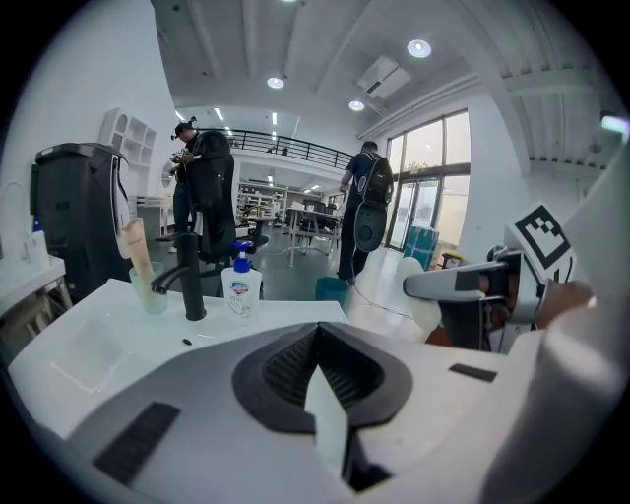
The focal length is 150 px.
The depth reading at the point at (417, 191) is 12 feet.
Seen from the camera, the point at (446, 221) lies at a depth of 9 feet.
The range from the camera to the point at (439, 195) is 10 feet.
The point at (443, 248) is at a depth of 10 feet.
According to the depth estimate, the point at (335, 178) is 17 feet from the camera.
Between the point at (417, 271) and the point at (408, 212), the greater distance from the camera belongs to the point at (408, 212).
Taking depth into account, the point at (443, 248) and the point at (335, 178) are 13 feet apart.
